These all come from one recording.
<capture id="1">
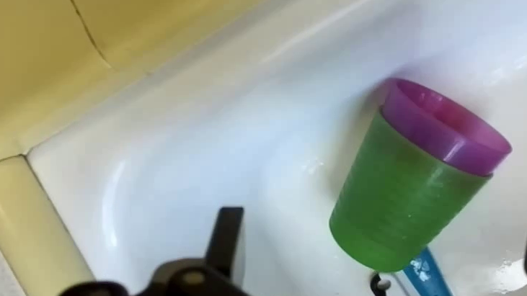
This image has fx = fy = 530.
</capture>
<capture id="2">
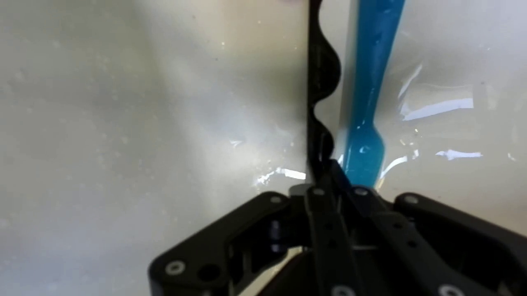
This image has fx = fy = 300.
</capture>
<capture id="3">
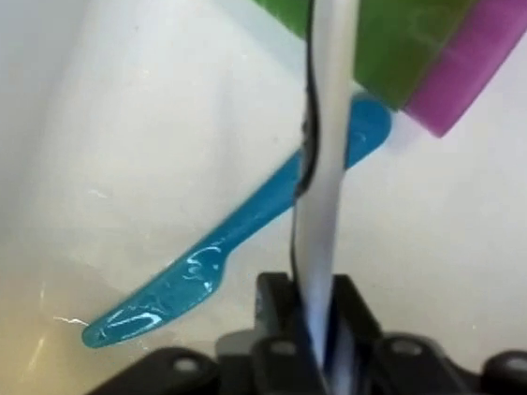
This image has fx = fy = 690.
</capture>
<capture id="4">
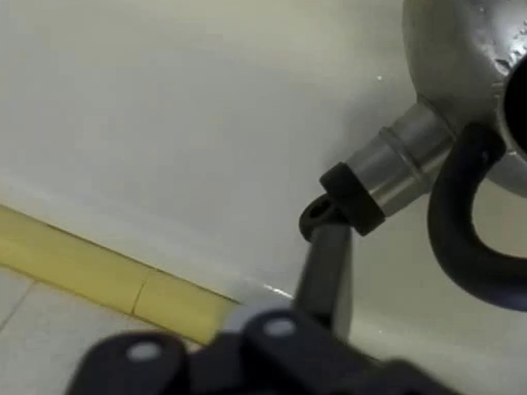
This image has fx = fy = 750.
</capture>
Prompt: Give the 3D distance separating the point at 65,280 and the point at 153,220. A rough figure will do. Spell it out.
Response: two inches

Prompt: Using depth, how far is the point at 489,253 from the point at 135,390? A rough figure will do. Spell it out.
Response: seven inches

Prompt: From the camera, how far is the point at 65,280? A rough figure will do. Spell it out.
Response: sixteen inches

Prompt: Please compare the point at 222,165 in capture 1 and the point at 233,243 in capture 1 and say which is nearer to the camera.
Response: the point at 233,243 in capture 1

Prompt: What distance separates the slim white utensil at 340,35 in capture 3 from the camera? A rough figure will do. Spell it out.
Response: six inches

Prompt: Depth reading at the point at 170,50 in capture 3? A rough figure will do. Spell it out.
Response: twelve inches

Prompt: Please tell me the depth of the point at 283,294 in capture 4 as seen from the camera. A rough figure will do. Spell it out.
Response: sixteen inches

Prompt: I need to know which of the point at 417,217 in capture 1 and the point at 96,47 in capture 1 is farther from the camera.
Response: the point at 417,217 in capture 1

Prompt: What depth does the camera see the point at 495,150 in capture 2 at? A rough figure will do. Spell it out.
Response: seven inches

